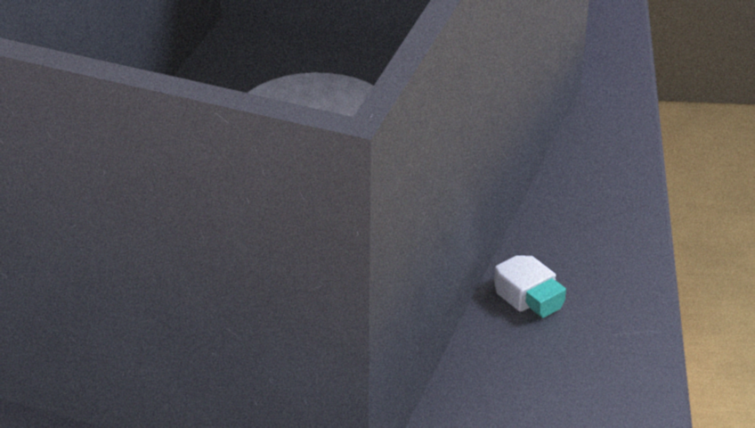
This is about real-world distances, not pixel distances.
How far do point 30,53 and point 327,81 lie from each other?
0.796 feet

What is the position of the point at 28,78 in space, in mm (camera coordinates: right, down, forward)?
(-121, -47, 682)

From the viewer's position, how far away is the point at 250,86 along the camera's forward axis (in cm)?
96.2

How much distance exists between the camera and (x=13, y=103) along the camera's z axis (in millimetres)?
691

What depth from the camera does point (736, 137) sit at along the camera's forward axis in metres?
2.438

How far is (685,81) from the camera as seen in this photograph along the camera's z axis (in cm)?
247.4

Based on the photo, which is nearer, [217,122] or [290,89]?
[217,122]

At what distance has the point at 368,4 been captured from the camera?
97.4cm

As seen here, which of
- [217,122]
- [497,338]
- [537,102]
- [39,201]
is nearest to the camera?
[217,122]

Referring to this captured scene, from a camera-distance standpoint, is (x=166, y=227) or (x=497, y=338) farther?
(x=497, y=338)

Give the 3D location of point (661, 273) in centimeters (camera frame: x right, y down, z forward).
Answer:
(12.4, 2.6, 85.7)

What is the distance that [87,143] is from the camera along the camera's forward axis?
690 millimetres

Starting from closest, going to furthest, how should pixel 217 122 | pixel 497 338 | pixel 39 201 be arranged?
pixel 217 122
pixel 39 201
pixel 497 338

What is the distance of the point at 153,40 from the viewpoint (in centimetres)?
93.5

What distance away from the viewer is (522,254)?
2.841 ft

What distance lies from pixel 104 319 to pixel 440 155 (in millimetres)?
141

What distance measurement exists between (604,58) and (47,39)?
302 mm

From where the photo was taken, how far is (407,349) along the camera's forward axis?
753 millimetres

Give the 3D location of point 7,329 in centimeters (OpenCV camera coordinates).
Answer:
(-14.4, 4.5, 76.4)

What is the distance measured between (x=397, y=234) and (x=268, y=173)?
60mm

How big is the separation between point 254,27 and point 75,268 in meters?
0.302

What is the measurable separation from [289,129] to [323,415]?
12.8cm

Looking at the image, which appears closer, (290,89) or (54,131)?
(54,131)
